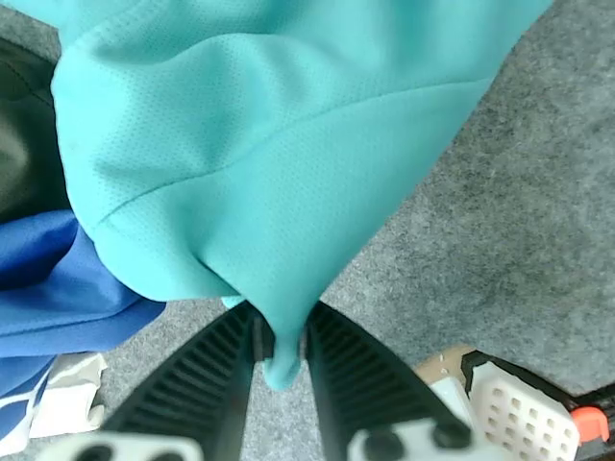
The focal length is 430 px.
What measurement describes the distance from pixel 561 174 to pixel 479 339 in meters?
0.09

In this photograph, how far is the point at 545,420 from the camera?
21.6cm

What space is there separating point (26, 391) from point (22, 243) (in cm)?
6.5

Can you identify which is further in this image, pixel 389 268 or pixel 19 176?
pixel 389 268

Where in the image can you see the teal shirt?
[289, 144]

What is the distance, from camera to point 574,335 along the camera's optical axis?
0.22m

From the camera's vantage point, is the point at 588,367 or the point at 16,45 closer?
the point at 16,45

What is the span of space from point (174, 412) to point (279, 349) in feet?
0.15

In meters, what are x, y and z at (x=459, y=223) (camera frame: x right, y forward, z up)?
(0.074, 0.207, 0.004)

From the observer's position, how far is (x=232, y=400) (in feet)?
0.30

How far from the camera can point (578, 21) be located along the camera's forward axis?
0.588ft

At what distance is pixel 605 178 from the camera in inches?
7.76

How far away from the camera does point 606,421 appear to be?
0.23 metres

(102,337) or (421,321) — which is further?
(421,321)

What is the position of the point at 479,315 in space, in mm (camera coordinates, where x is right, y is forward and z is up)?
(89, 220, -43)

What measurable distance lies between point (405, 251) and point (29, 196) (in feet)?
0.53

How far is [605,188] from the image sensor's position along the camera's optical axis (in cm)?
19.9

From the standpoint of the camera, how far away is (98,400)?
0.25m
